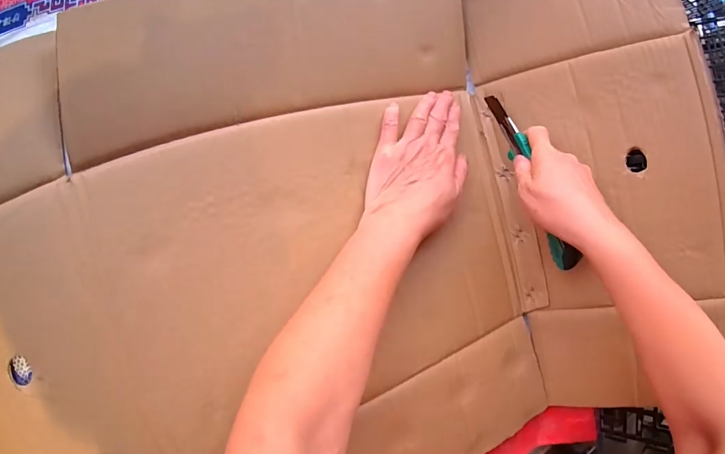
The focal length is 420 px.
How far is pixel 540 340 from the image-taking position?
438 mm

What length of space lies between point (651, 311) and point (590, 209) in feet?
0.306

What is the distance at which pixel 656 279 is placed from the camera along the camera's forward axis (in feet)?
0.841

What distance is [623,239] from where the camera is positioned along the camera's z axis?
0.279 metres

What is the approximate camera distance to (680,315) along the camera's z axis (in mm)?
234

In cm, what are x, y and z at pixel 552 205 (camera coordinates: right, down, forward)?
(15.0, -2.0, 31.3)

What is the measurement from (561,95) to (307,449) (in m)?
0.383

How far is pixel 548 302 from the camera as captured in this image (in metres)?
0.429

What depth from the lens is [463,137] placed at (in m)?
0.427

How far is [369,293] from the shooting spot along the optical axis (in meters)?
0.296

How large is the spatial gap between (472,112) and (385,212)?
0.167 m

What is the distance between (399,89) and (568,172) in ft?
0.581

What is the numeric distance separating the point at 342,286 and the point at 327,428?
0.097 metres

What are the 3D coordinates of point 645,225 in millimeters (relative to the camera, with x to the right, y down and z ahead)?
(272, -8, 344)

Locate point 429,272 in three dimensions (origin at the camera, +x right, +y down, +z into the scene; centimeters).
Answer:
(6.4, 4.4, 40.0)

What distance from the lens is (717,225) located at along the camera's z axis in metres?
0.295

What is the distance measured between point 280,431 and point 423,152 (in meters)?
0.258

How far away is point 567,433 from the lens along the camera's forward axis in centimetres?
44.9
